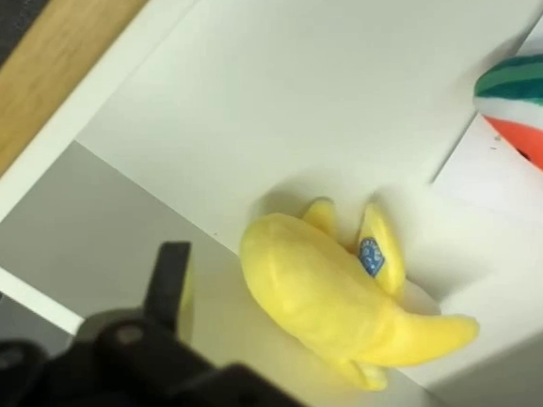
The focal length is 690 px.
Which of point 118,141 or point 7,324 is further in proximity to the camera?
point 7,324

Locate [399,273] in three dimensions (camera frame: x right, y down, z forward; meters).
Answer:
(0.059, 0.033, 0.327)

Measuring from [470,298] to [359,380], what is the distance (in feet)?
0.23

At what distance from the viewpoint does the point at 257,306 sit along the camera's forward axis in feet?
1.13

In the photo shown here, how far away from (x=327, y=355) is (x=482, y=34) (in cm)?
16.6

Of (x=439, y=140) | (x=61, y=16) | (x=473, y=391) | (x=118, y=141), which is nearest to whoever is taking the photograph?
(x=61, y=16)

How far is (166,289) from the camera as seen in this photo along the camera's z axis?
133mm

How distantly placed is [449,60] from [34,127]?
166mm

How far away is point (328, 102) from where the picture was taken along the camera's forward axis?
29.6 centimetres

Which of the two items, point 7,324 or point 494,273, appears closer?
point 494,273

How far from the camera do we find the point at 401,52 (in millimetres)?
276

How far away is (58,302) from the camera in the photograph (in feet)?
0.89

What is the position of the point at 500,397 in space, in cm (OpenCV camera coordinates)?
(12.1, 10.2, 37.6)

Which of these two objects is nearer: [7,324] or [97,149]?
[97,149]

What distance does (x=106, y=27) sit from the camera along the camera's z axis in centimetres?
16.4

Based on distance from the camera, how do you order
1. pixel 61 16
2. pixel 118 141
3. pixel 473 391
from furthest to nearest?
pixel 473 391, pixel 118 141, pixel 61 16

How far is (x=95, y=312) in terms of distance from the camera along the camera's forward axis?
0.927 feet

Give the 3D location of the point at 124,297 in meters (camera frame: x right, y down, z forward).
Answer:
(-0.064, 0.041, 0.298)

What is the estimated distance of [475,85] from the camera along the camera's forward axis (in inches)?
10.53

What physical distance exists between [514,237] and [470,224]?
22 millimetres

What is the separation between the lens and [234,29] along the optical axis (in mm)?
279

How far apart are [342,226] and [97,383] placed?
0.24 metres

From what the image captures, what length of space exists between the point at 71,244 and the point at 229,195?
3.22 inches
